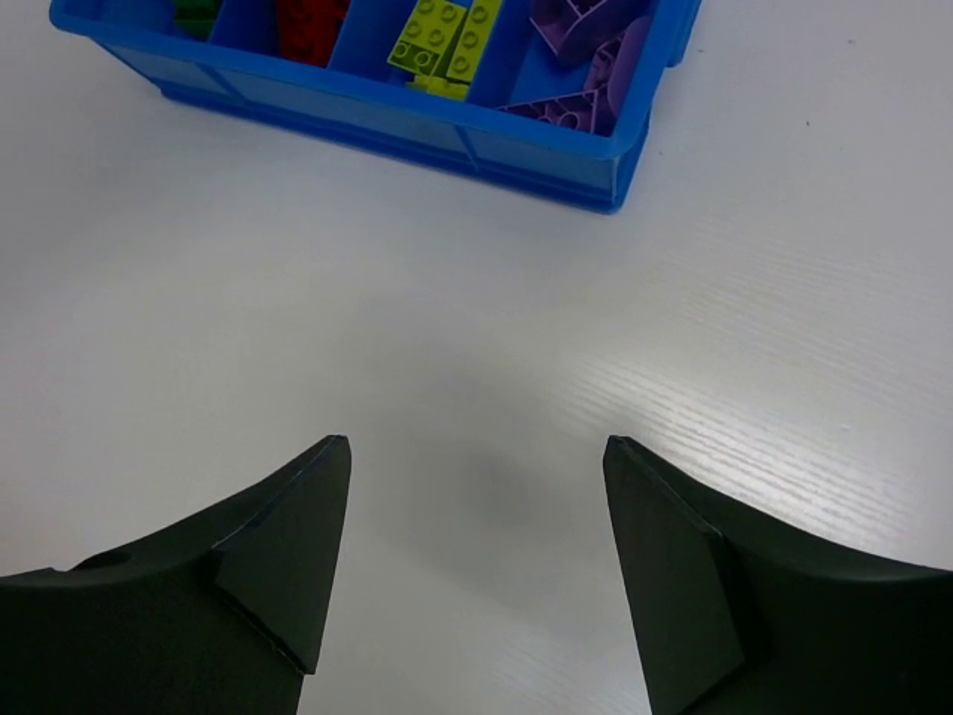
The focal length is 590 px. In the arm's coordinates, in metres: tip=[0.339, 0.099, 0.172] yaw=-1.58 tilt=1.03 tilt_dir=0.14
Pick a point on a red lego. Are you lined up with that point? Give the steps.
Red lego: pixel (308, 23)
Where the gripper would land, going straight down: (556, 454)
Offset right in the image ≈ -0.141 m
Offset up in the image ≈ 0.262 m
Image right, in the arm's axes = (cos(yaw), sin(yaw)) = (cos(-1.58), sin(-1.58)) = (-0.009, -1.000)
Image up, in the arm's axes = (-sin(yaw), cos(yaw)) = (1.000, -0.009)
Move = offset right × image right + offset up × image up = -0.141 × (-0.009, -1.000) + 0.262 × (1.000, -0.009) = (0.263, 0.139) m
Target = tip + move = (0.339, 0.099) + (0.263, 0.139) = (0.602, 0.238) m
Length of the move = √(0.263² + 0.139²) = 0.297 m
Lined up (within 0.02 m)? 0.297 ≥ 0.02, so no
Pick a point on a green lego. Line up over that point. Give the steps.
Green lego: pixel (435, 23)
Where the gripper would land, going straight down: (556, 454)
Offset right in the image ≈ -0.062 m
Offset up in the image ≈ 0.253 m
Image right, in the arm's axes = (cos(yaw), sin(yaw)) = (cos(-1.58), sin(-1.58)) = (-0.009, -1.000)
Image up, in the arm's axes = (-sin(yaw), cos(yaw)) = (1.000, -0.009)
Move = offset right × image right + offset up × image up = -0.062 × (-0.009, -1.000) + 0.253 × (1.000, -0.009) = (0.254, 0.060) m
Target = tip + move = (0.339, 0.099) + (0.254, 0.060) = (0.593, 0.159) m
Length of the move = √(0.254² + 0.060²) = 0.261 m
Lined up already (within 0.02 m)? 0.261 ≥ 0.02, so no
